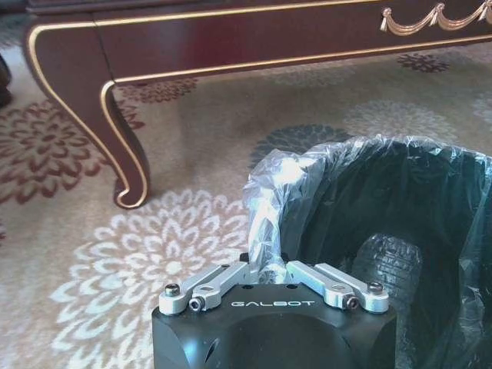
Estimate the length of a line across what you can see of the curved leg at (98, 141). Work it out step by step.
Actual size ≈ 40.7 cm
Endpoints: (53, 22), (124, 208)
Size in pixels = √((124 − 53)² + (208 − 22)²) = 199 px
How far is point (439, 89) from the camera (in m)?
1.164
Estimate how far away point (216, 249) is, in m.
0.651
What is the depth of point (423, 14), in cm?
58.4
